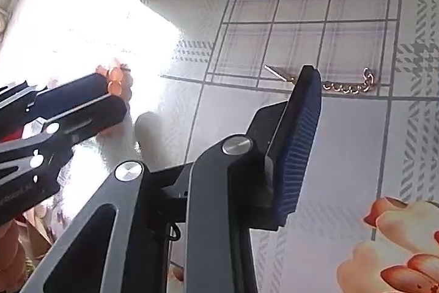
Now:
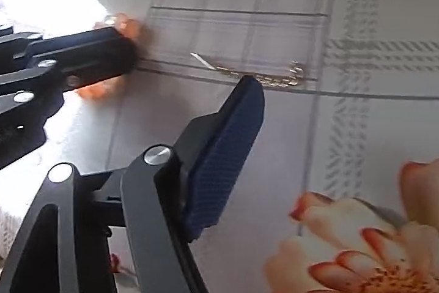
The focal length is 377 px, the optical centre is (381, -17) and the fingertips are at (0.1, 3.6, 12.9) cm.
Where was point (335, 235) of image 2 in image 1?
[409, 239]
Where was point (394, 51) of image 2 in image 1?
out of view
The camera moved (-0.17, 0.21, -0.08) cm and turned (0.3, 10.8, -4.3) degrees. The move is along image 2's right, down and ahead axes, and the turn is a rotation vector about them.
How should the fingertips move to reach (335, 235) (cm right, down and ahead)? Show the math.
Same point in image 1: (409, 239)
Lens distortion: too large to triangulate
Depth ≈ 10.9 cm
Right of the camera ≈ -1.6 cm
Down from the camera ≈ 8.8 cm
Offset = (right, down, depth) - fingertips = (-1.6, 8.8, 10.9) - (0.1, 3.6, 12.9) = (-1.7, 5.2, -2.0) cm
If I closed now, would that point be between the fingertips? no
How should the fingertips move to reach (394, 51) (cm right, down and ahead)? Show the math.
Same point in image 1: out of view, so can't triangulate
Depth ≈ 14.7 cm
Right of the camera = (x - centre x) * depth / focal length = (394 - 381) * 14.7 / 377 = 0.5 cm
Down from the camera = (y - centre y) * depth / focal length = (51 - (-17)) * 14.7 / 377 = 2.7 cm
Offset = (right, down, depth) - fingertips = (0.5, 2.7, 14.7) - (0.1, 3.6, 12.9) = (0.4, -0.9, 1.8) cm
If I closed now, would that point be between the fingertips? no
